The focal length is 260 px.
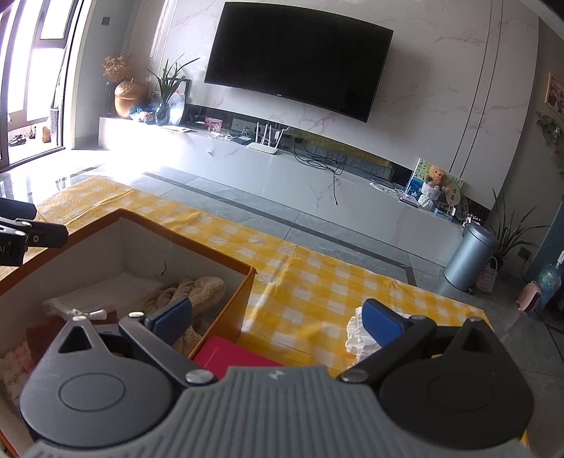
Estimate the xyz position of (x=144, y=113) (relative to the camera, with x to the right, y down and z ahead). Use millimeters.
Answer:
(-1077, -1000, 1775)

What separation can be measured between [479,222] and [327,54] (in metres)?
1.571

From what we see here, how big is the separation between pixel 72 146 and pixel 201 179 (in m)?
1.438

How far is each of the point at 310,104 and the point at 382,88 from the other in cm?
50.0

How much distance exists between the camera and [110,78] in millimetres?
1646

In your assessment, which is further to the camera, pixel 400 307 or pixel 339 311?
pixel 400 307

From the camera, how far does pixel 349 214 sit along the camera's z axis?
64.53 inches

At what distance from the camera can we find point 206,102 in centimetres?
182.1

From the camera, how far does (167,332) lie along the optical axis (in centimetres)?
10.1

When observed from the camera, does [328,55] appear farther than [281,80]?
No

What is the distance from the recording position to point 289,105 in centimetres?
167.3

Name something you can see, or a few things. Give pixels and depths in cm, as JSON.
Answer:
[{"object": "box", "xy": [176, 240], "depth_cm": 30.2}, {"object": "white cloth", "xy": [356, 335], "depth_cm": 34.1}]

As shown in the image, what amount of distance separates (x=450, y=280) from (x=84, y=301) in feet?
5.899

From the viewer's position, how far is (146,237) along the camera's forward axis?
31.7cm

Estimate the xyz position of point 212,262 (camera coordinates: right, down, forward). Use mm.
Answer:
(-76, 29, 297)

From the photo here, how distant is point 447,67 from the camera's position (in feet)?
3.983

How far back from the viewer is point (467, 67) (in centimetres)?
115.2

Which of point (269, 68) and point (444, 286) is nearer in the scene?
point (444, 286)
